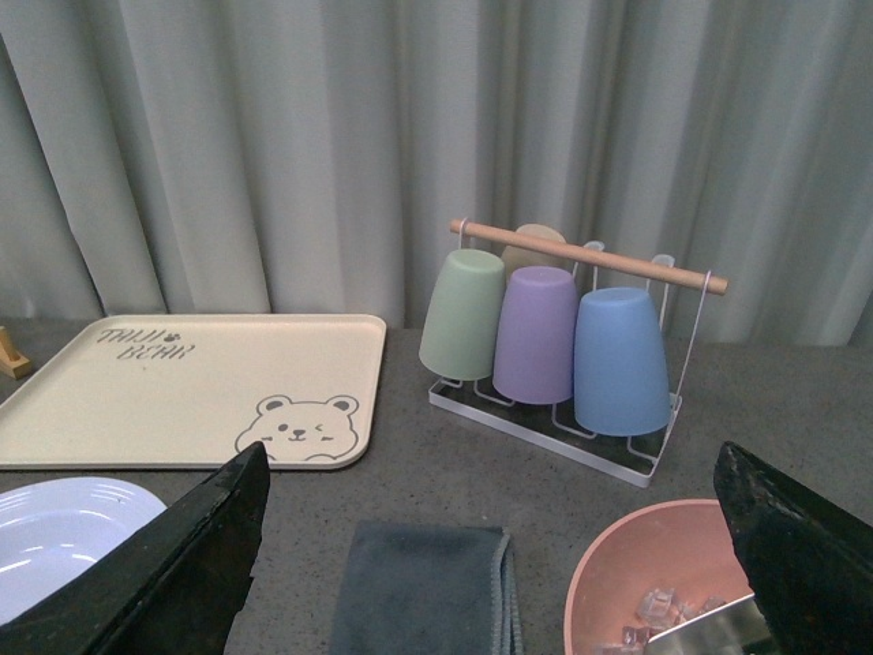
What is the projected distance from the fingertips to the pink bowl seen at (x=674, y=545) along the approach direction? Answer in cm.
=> approx. 14.8 cm
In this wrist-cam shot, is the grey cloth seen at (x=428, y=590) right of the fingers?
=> no
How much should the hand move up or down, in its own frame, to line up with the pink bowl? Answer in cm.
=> 21.1 cm down
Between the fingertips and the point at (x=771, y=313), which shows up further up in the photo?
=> the point at (x=771, y=313)
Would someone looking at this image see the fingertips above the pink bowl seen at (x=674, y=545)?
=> yes
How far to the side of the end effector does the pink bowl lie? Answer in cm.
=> 13.9 cm to the right
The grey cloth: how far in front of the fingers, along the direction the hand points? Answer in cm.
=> approx. 15.9 cm
